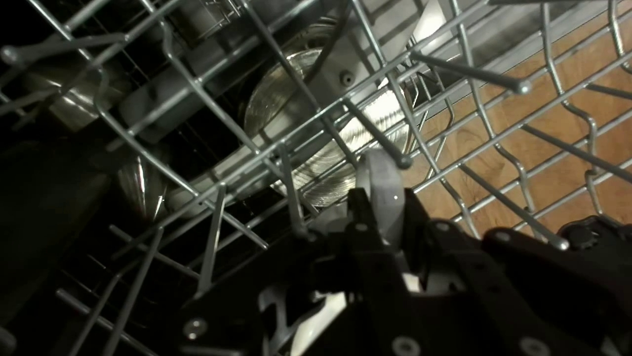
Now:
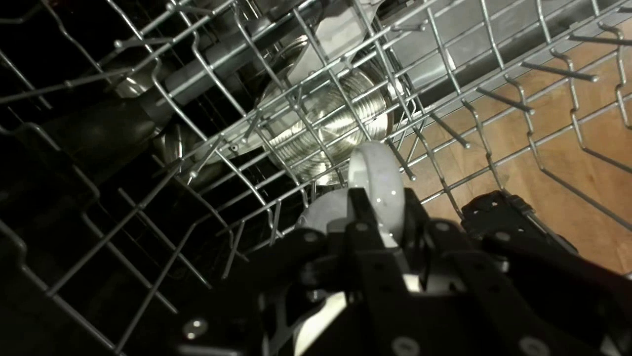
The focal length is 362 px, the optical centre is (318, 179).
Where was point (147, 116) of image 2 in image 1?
[95, 168]
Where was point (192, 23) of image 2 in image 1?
[156, 7]
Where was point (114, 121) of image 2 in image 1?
[33, 190]
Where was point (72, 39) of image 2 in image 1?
out of view
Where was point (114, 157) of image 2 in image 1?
[40, 256]
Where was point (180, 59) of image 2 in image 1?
[140, 68]
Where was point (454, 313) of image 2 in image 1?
on the gripper
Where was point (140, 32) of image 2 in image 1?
[65, 28]
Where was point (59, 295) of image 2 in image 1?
out of view
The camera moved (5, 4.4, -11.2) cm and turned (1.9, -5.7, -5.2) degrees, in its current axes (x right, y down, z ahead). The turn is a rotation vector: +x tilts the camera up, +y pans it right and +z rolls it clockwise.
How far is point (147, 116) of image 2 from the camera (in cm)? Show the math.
Match in image 1: (95, 168)
Lens distortion: small
Without the rotation = (95, 168) rotated by (-1.9, 5.7, 5.2) degrees = (143, 163)
Disparity in y = 163 - 116 = 47 px
Pixels from centre = 163 - 179 = -16 px
Depth = (focal length · move down - pixels from centre · move ahead) / disparity = (362 · 4.4 - (-16) · (-11.2)) / 47 = (1592.8 - 179.2) / 47 = 1413.6 / 47 = 30.1 cm
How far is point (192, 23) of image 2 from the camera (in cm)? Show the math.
Match in image 1: (156, 7)
Lens distortion: small
Without the rotation = (156, 7) rotated by (-1.9, 5.7, 5.2) degrees = (214, 16)
Disparity in x = 214 - 192 = 22 px
Pixels from centre = 214 - 318 = -104 px
Depth = (focal length · move right - pixels from centre · move ahead) / disparity = (362 · 5 - (-104) · (-11.2)) / 22 = (1810 - 1164.8) / 22 = 645.2 / 22 = 29.3 cm
